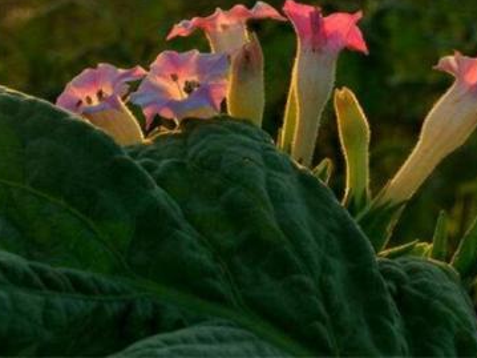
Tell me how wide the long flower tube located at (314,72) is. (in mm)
approximately 13mm
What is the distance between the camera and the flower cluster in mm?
approximately 638mm
